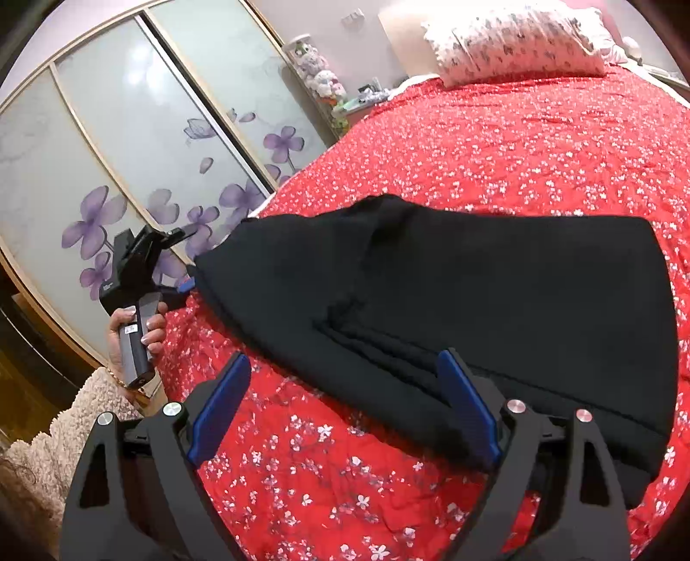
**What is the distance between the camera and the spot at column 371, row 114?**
approximately 942 mm

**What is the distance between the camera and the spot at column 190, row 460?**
approximately 53 mm

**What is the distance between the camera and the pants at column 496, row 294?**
approximately 176 mm

